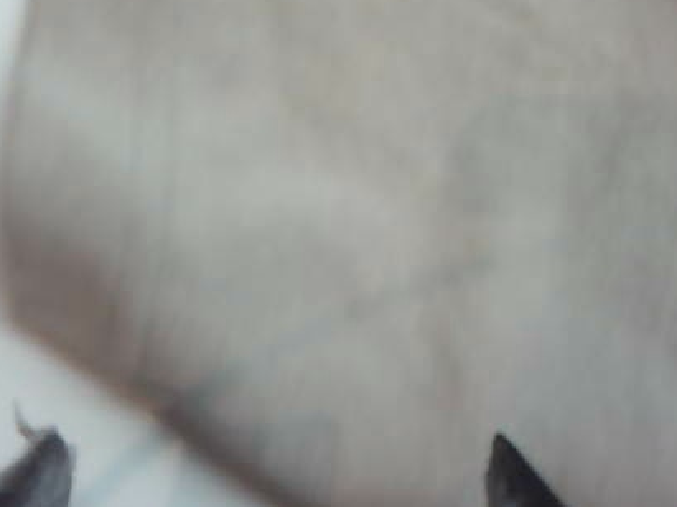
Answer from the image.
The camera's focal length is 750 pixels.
Prompt: what sideways move puts the gripper in line with the T-shirt at pixel (382, 93)? (Unit: centimetres)
Response: My estimate is 1.6 cm to the right.

Prompt: In the direction the fingers point, how far is the T-shirt at pixel (382, 93) ahead of the jaws? (Unit: centimetres)
Response: Around 8.0 cm forward.

Prompt: Homework: given the wrist camera view, must the robot's hand move up or down to point directly at the T-shirt at pixel (382, 93)?
Response: Go up to aim at the T-shirt at pixel (382, 93).

